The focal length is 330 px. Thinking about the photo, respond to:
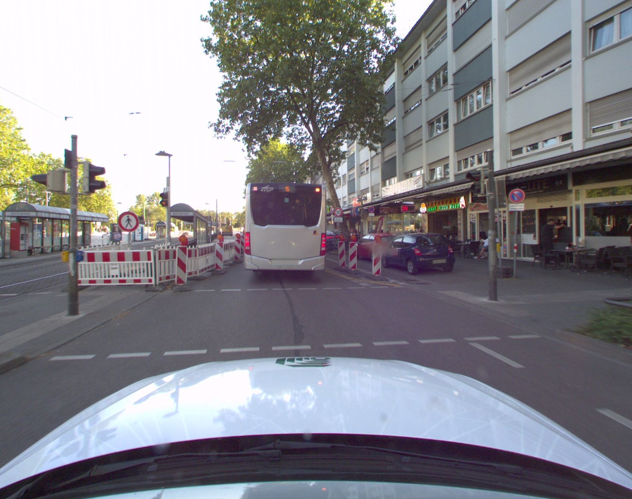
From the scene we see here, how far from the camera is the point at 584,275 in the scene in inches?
430

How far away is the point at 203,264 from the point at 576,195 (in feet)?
44.4

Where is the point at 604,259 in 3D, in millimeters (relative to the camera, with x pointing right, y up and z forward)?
(9181, -274, 11266)

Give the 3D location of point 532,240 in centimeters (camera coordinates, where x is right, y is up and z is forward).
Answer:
(954, 46, 1536)

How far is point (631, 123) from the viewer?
1102cm

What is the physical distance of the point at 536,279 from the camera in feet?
34.3

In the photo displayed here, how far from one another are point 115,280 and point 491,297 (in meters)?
9.32

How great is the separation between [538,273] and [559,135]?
568 cm

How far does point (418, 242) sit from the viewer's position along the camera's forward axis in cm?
1244

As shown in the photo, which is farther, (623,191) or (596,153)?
(623,191)

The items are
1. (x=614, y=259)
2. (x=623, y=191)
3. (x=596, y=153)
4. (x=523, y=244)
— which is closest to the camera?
(x=596, y=153)

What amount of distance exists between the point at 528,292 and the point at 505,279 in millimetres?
2033

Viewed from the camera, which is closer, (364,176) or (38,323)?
(38,323)

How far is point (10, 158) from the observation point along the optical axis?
41.2m

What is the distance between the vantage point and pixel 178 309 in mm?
6673

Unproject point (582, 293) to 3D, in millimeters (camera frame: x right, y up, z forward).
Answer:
(6263, -1012, 8330)

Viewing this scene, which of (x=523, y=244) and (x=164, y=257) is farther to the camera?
(x=523, y=244)

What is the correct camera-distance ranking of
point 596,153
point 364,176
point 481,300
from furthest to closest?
point 364,176, point 596,153, point 481,300

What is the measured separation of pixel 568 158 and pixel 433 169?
12.2 metres

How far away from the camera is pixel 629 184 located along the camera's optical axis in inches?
433

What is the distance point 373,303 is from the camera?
7.44m

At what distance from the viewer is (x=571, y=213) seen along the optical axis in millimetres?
13404

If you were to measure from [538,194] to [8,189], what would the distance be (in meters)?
61.0
